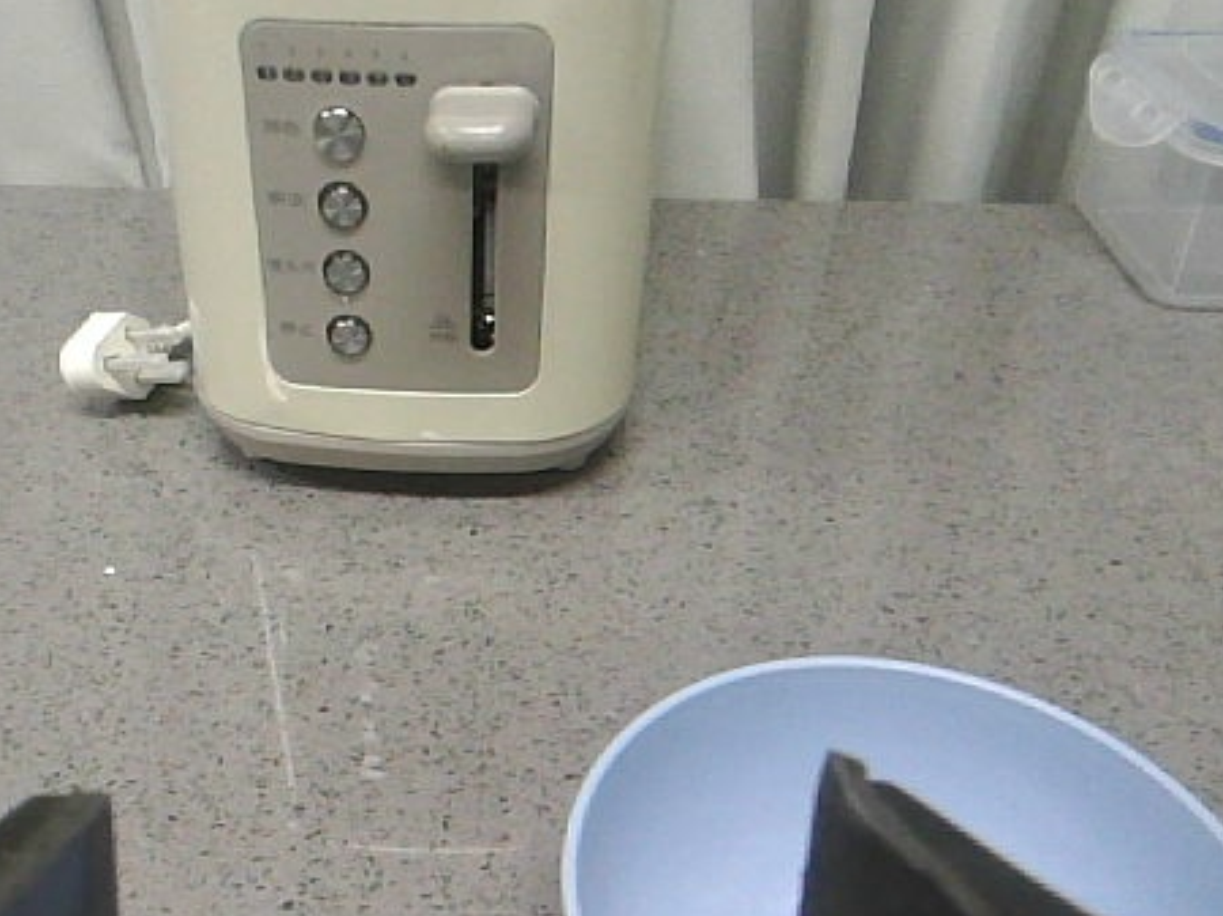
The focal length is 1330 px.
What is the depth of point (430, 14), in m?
0.34
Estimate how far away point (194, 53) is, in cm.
35.9
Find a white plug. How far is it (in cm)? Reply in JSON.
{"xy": [115, 357], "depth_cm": 47.2}
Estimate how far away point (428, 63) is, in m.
0.35
